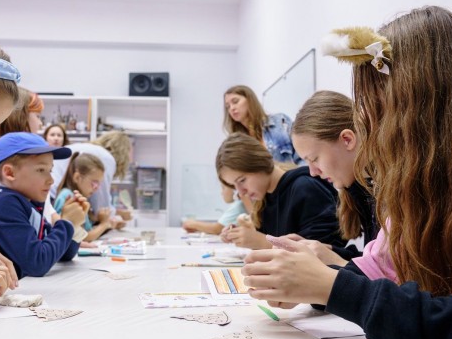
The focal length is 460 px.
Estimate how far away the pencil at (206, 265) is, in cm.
169.4
